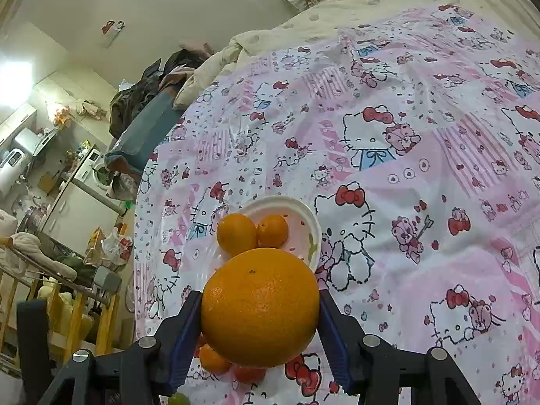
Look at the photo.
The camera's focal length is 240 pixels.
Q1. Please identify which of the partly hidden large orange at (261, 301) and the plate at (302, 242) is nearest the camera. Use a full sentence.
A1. Of the partly hidden large orange at (261, 301) and the plate at (302, 242), nearest the camera position is the partly hidden large orange.

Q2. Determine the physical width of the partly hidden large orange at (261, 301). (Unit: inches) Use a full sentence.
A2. The width of the partly hidden large orange at (261, 301) is 2.0 inches.

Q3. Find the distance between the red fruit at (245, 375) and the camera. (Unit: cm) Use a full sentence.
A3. The red fruit at (245, 375) sits 23.4 centimetres from the camera.

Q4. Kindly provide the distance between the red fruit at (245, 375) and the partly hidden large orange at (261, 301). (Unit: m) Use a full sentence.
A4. As the crow flies, the red fruit at (245, 375) to the partly hidden large orange at (261, 301) is 0.189 metres.

